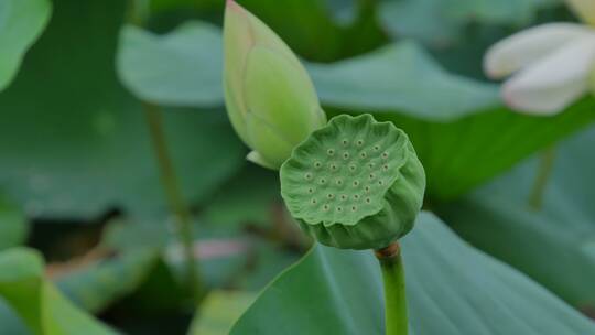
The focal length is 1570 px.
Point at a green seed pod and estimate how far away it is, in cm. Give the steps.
Location: (354, 183)
Edge pixels: (281, 183), (424, 184)
Apparent size = sqrt((424 - 281)**2 + (184 - 183)**2) = 143 px
Actual size ~ 8.2 cm
Distance from the camera = focal length * actual size / apparent size = 1570 * 8.2 / 143 = 90.0 cm
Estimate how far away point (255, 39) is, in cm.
96.0
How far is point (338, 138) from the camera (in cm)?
91.1
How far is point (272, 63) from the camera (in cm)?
96.1
